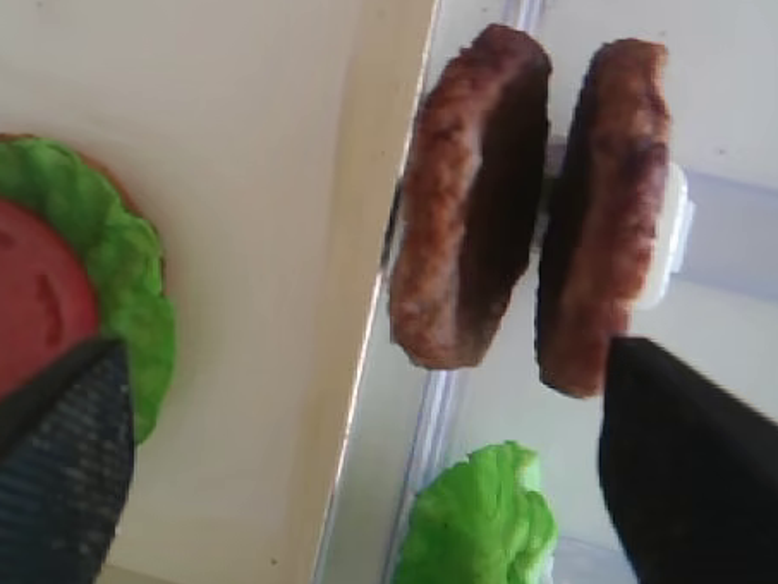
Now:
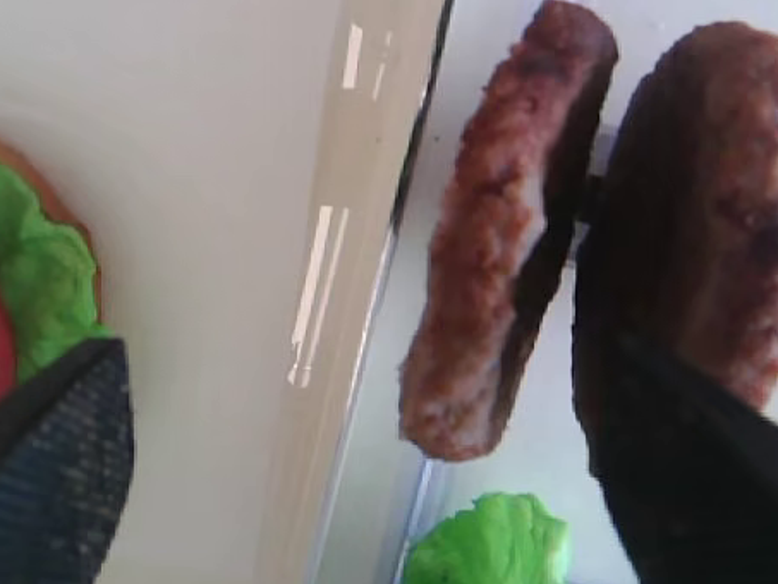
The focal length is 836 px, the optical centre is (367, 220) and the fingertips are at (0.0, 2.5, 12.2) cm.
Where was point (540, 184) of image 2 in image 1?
[478, 136]
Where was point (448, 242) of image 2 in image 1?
[415, 175]
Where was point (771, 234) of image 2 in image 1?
[632, 158]
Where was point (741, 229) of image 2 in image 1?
[612, 157]
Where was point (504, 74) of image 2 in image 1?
[453, 65]
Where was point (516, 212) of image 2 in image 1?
[459, 150]
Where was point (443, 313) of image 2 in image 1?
[414, 228]
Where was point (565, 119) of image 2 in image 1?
[498, 95]
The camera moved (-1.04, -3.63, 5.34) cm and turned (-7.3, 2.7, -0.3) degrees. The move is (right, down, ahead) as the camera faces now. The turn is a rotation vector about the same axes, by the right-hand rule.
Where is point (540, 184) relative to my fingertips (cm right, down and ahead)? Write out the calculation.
In image 1: (478, 136)
Lens distortion: small
Corrected for the turn = (478, 136) rotated by (7.3, -2.7, 0.3) degrees = (441, 28)
Disparity in y = 28 - 184 = -156 px
Pixels from centre = 28 - 220 = -192 px
Depth = (focal length * move down - pixels from centre * move ahead) / disparity = (836 * (-3.63) - (-192) * 5.34) / (-156) = (-3034.68 - (-1025.28)) / (-156) = -2009.4 / (-156) = 12.9 cm
Right of the camera = (x - centre x) * depth / focal length = (540 - 367) * 12.9 / 836 = 2.7 cm
Down from the camera = (y - centre y) * depth / focal length = (184 - 220) * 12.9 / 836 = -0.6 cm
Offset = (right, down, depth) - fingertips = (2.7, -0.6, 12.9) - (0.0, 2.5, 12.2) = (2.7, -3.1, 0.7) cm
Would closing now pinch that exact spot? no
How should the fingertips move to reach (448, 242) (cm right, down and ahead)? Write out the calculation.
In image 1: (415, 175)
Lens distortion: small
Corrected for the turn = (415, 175) rotated by (7.3, -2.7, 0.3) degrees = (376, 67)
Disparity in y = 67 - 242 = -175 px
Pixels from centre = 67 - 220 = -153 px
Depth = (focal length * move down - pixels from centre * move ahead) / disparity = (836 * (-3.63) - (-153) * 5.34) / (-175) = (-3034.68 - (-817.02)) / (-175) = -2217.66 / (-175) = 12.7 cm
Right of the camera = (x - centre x) * depth / focal length = (448 - 367) * 12.7 / 836 = 1.2 cm
Down from the camera = (y - centre y) * depth / focal length = (242 - 220) * 12.7 / 836 = 0.3 cm
Offset = (right, down, depth) - fingertips = (1.2, 0.3, 12.7) - (0.0, 2.5, 12.2) = (1.2, -2.2, 0.5) cm
Would closing now pinch that exact spot? no
